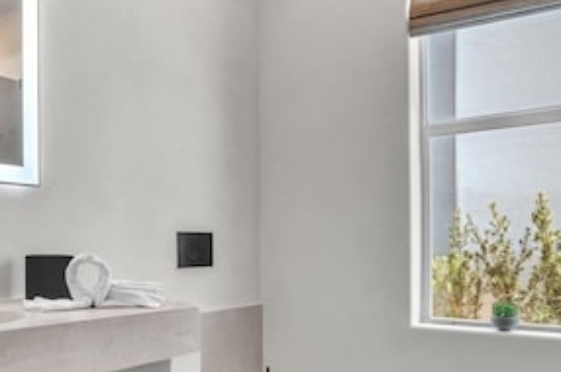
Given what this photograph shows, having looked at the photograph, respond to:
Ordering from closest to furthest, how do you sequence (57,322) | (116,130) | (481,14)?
(57,322)
(116,130)
(481,14)

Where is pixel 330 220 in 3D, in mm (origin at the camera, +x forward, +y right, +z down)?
(2548, 205, 164)

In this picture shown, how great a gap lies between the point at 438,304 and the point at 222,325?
91cm

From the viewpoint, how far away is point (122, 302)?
1.37 m

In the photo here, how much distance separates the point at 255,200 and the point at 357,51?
79cm

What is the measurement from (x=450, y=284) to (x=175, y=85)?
4.56 feet

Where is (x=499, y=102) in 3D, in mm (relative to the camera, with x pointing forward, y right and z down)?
(2408, 831, -307)

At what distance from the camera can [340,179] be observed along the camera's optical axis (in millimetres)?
2546

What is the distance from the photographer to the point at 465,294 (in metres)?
2.38

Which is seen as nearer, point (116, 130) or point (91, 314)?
point (91, 314)

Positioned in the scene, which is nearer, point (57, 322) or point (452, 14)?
point (57, 322)

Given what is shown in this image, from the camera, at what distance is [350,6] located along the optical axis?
2609 millimetres

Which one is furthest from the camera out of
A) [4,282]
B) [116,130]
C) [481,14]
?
[481,14]

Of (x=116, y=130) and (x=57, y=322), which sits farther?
(x=116, y=130)

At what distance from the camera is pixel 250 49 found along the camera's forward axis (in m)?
2.76

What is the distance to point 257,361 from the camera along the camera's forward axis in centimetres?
259

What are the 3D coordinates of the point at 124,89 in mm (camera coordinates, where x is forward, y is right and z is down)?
(2016, -574, -345)

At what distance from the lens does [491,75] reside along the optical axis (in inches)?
96.0

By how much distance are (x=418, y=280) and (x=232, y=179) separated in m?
0.91

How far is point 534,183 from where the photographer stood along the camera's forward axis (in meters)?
2.31

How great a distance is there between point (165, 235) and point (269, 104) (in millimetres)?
938

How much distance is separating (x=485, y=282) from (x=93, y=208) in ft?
5.14

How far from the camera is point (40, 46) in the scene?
5.63 feet
